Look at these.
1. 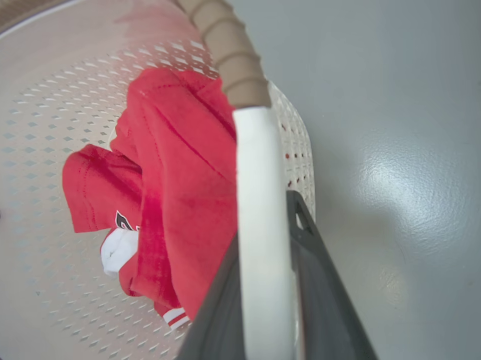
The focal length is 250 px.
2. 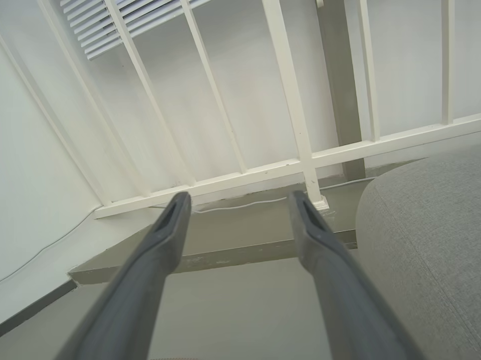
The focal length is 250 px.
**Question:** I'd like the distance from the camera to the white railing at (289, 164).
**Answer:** 77.2 cm

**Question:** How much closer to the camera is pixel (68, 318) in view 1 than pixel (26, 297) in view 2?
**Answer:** 66.4 cm

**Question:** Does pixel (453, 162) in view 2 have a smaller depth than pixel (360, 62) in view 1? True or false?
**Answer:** false

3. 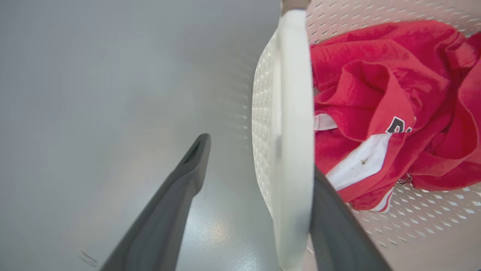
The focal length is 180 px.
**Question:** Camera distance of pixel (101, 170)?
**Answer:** 20.4 cm

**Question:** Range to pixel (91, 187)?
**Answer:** 20.3 cm

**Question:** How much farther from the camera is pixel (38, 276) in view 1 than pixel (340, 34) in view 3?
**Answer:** 5.4 cm

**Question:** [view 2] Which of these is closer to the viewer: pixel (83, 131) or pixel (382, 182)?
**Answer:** pixel (382, 182)

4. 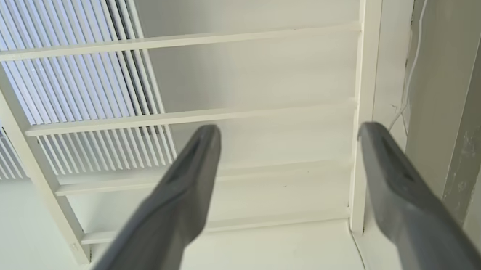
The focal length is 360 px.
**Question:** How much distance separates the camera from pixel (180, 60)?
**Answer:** 106.6 cm

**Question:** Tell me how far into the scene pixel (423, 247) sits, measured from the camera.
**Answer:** 6.9 cm

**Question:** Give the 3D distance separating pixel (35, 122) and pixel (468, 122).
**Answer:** 115.4 cm

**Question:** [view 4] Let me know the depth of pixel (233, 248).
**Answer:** 111.3 cm

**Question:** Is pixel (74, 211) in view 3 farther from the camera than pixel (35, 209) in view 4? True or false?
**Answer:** false

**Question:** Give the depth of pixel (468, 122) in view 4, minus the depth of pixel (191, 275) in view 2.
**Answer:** -13.6 cm

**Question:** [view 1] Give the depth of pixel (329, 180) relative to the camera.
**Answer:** 20.6 cm

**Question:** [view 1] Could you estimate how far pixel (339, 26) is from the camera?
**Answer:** 20.0 cm

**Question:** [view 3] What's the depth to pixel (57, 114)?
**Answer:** 18.8 cm

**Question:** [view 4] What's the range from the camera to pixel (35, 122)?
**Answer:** 110.5 cm

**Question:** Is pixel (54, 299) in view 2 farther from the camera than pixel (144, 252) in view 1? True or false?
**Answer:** true

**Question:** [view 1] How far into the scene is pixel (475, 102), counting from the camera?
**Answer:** 15.5 cm

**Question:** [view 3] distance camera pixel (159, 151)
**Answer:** 21.4 cm

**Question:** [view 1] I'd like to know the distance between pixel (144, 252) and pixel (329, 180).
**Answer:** 15.2 cm

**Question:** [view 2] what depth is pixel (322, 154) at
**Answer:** 76.2 cm

